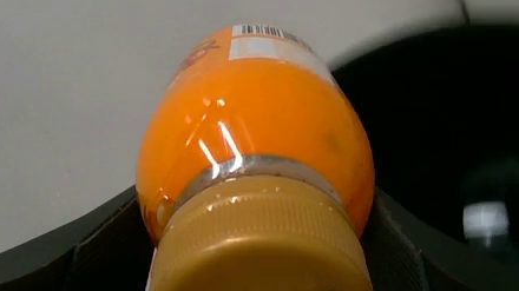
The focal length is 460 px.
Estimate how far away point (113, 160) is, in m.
0.55
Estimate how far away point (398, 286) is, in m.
0.10
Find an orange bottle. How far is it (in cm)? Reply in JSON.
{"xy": [256, 163], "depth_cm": 10.0}
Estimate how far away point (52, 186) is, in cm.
53.4
